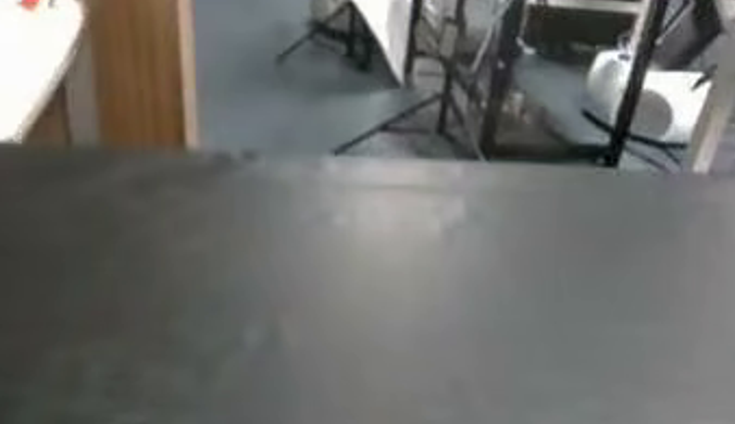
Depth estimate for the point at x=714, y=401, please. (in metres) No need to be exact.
Close to 0.38 metres.
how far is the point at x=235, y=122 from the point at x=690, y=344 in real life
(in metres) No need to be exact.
Around 2.43 metres.
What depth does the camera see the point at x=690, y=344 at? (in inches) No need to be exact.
About 16 inches from the camera.
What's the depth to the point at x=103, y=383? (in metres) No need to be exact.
Somewhere near 0.34 metres.
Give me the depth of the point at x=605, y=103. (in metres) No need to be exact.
3.05 metres from the camera.
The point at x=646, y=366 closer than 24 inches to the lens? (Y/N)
Y
